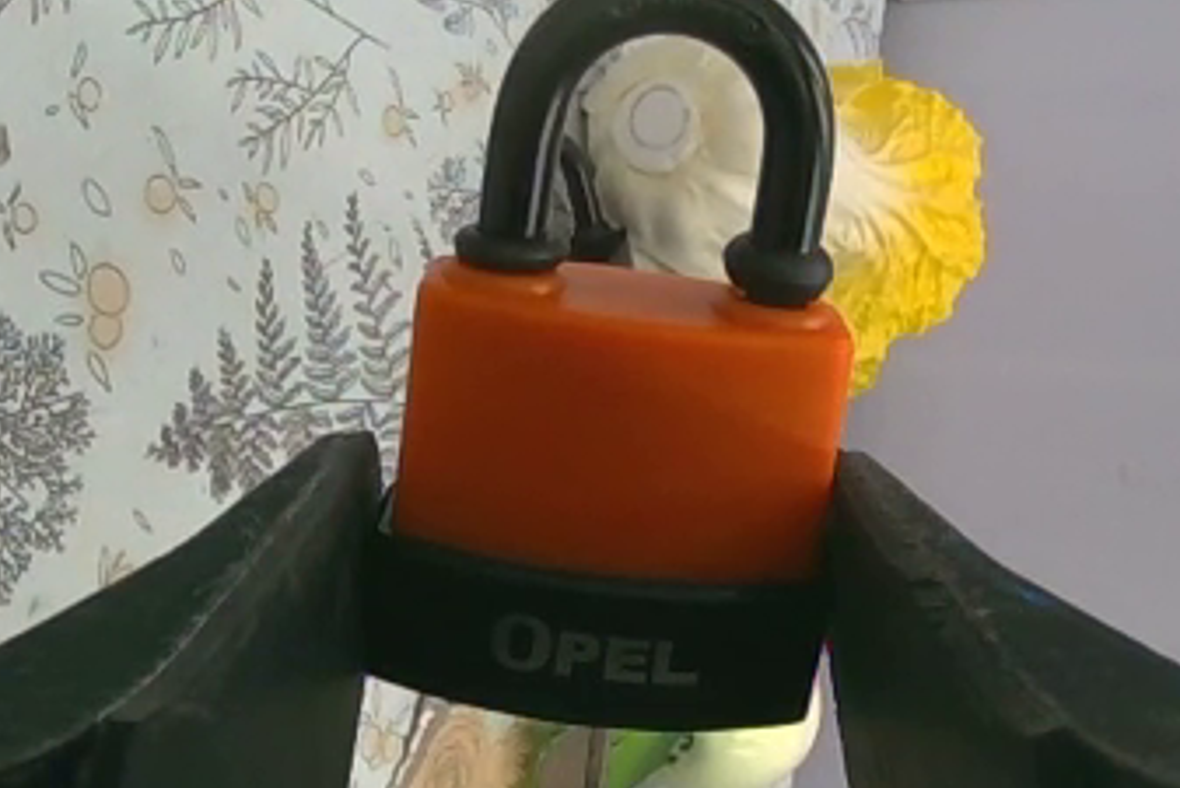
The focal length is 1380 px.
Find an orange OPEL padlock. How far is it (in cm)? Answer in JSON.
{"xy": [618, 460], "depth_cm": 12.4}
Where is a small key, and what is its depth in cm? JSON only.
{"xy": [572, 779], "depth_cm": 15.7}
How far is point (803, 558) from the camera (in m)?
0.13
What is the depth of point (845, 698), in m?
0.14
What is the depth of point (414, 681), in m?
0.13
